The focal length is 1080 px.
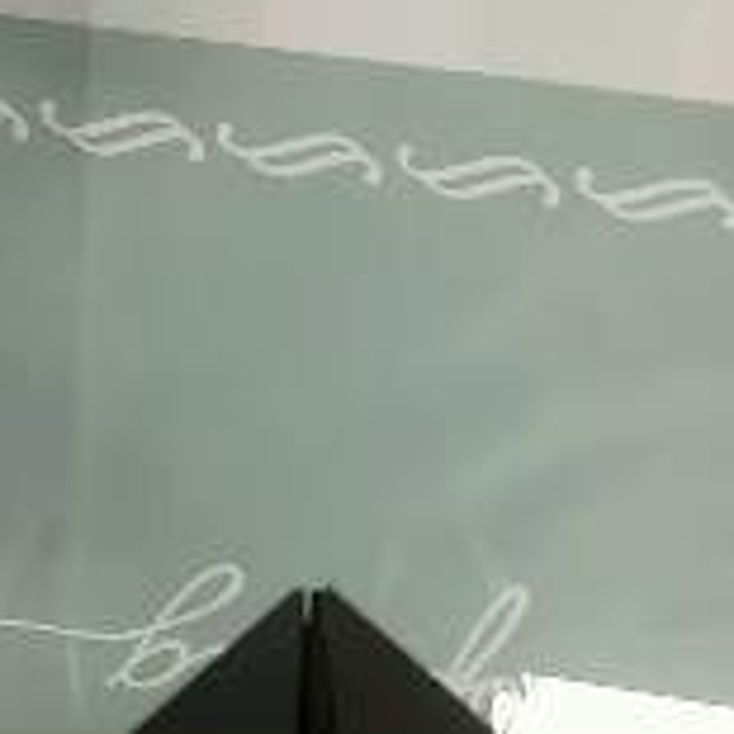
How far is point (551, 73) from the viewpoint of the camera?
0.24 meters

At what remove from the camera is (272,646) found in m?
0.16

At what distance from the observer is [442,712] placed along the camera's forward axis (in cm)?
14.0

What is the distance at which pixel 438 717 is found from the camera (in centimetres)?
13.8
